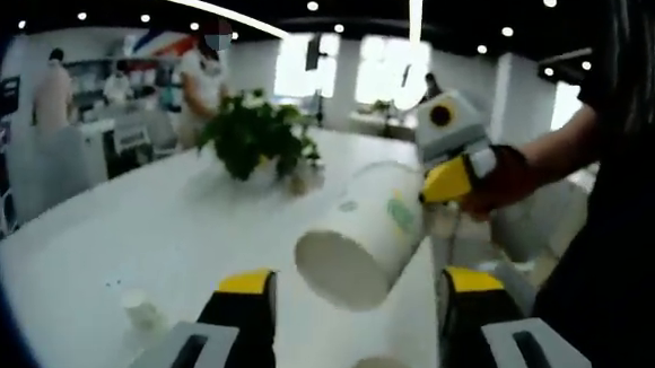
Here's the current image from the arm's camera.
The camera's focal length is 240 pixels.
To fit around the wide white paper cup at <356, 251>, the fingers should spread 1.9 inches.
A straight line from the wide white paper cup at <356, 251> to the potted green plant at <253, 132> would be 24.8 inches long.
